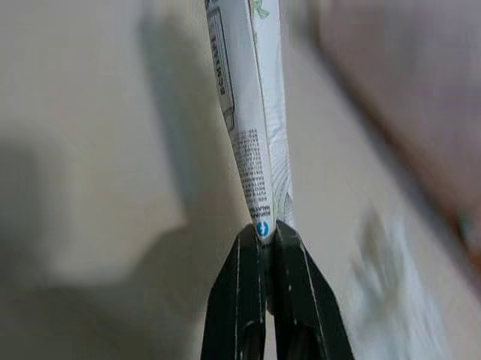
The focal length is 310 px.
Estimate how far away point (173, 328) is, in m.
0.090
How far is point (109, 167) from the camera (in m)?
0.103
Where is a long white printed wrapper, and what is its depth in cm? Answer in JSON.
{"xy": [244, 26], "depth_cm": 10.5}
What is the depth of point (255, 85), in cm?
10.3
